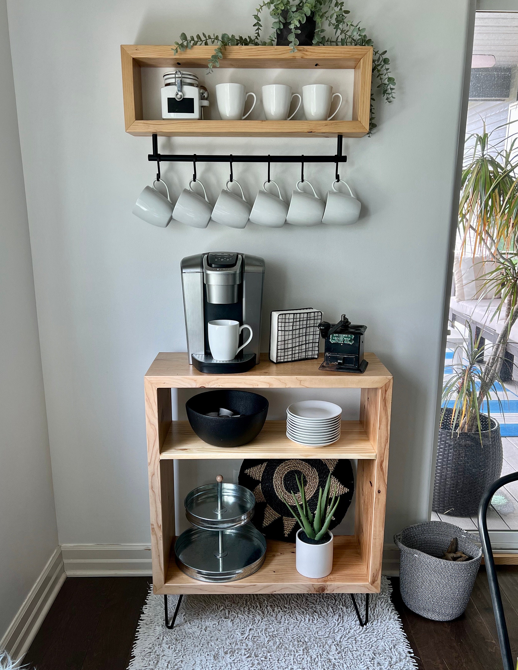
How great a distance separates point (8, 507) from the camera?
1.67 m

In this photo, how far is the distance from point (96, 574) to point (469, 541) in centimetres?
143

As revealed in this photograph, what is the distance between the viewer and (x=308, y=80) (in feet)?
5.84

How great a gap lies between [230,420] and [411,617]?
39.2 inches

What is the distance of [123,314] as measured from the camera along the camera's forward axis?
1.92 m

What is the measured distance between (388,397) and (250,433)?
17.6 inches

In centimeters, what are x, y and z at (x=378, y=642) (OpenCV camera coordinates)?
(39, 101, 173)

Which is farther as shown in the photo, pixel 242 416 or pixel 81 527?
pixel 81 527

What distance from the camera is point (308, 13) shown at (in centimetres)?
158

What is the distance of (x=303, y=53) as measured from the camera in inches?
63.1

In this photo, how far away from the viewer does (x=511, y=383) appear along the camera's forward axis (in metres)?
2.06

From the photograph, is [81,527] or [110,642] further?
[81,527]

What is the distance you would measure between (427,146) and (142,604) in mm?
1887

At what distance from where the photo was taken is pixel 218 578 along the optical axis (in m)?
1.74

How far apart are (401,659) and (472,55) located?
2007 millimetres

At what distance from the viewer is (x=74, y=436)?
2.01 meters

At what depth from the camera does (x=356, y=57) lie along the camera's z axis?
1.62 metres

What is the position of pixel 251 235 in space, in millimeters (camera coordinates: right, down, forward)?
(-26, -345, 1859)

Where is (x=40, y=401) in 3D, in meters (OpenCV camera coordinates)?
(-0.80, 0.24, 1.94)

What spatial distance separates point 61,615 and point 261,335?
122cm
